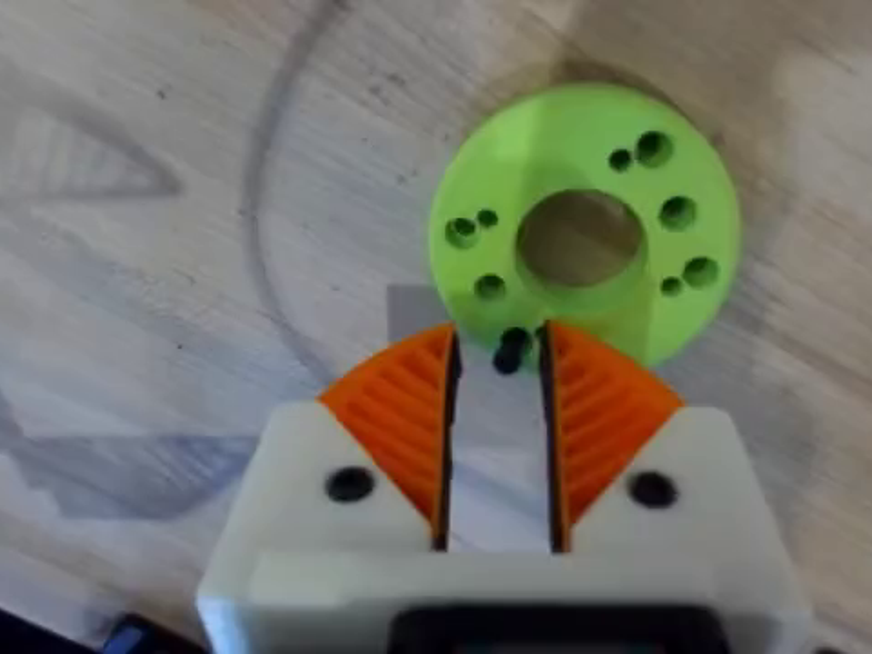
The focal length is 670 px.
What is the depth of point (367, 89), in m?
0.197
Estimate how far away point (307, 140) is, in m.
0.205
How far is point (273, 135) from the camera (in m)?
0.206
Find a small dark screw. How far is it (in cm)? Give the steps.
Position in the image: (509, 349)
Endpoints: (500, 373), (522, 329)
Size in the image = sqrt((522 - 500)**2 + (373 - 329)**2) = 49 px
Real size ~ 1.5 cm
Depth = focal length * real size / size in the image = 670 * 1.5 / 49 = 20.5 cm
